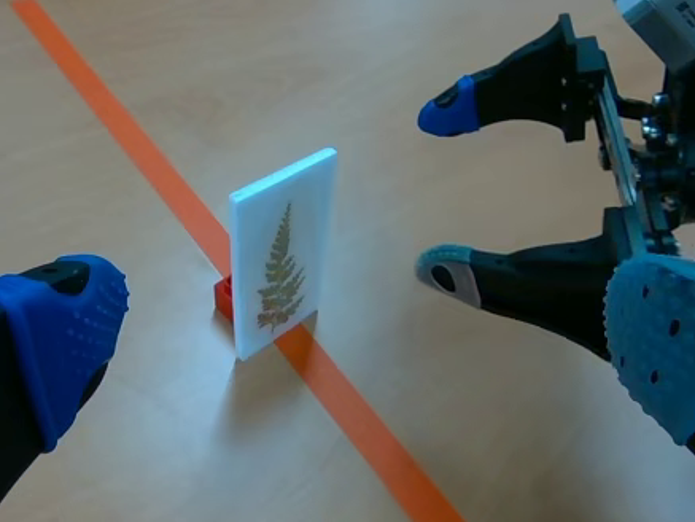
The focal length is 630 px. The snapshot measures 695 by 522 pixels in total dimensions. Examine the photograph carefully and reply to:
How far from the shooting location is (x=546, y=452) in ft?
1.05

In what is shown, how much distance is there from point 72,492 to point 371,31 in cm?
40.9

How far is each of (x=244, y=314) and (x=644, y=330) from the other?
0.21 meters

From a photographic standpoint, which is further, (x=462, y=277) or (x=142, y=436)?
(x=142, y=436)

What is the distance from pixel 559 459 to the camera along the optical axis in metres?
0.32

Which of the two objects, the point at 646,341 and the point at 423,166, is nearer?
the point at 646,341

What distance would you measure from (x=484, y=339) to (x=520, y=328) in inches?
0.97

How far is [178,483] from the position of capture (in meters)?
0.28

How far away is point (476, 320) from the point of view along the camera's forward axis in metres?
0.36

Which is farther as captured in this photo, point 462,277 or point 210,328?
point 210,328

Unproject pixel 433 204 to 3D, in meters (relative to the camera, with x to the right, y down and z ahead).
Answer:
(0.055, -0.037, 0.409)

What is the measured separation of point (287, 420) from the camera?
0.31 meters

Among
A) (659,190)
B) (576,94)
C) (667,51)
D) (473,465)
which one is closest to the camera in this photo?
(667,51)

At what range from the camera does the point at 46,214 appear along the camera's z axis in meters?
0.35

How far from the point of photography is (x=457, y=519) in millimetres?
291

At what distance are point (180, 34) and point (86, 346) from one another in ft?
1.42

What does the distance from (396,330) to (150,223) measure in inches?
6.14

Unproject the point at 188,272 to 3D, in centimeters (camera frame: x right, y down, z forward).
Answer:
(-8.9, 0.7, 34.8)

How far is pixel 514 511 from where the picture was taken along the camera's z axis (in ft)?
0.98

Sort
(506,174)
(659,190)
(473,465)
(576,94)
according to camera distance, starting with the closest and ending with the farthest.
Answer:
(659,190)
(576,94)
(473,465)
(506,174)

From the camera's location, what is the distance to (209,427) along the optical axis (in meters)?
0.30

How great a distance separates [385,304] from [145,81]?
0.784ft

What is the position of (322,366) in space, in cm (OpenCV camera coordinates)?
(-1.4, 5.5, 32.7)
